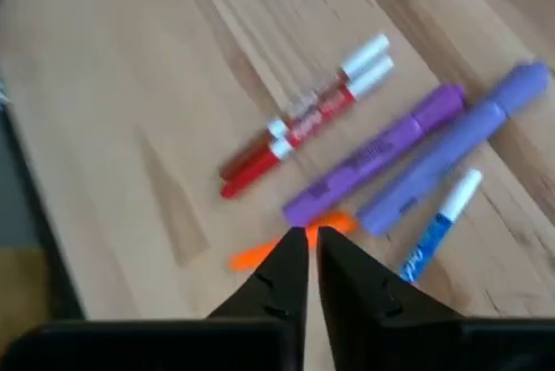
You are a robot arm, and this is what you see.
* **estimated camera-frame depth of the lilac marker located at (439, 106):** 20 cm
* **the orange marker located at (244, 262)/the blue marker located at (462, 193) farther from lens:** the orange marker
